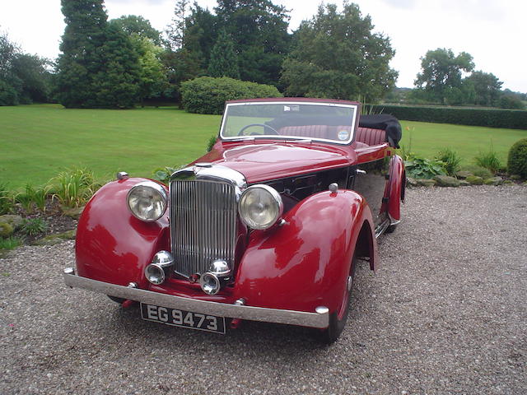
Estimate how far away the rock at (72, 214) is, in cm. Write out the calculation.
Opposite edges: (62, 213), (82, 211)
Actual size ≈ 27.6 cm
Size in pixels = √((82 − 62)² + (213 − 211)²) = 20 px
Focal length ≈ 420 px
Depth = focal length × actual size / size in pixels = 420 × 27.6 / 20 = 579.6 cm
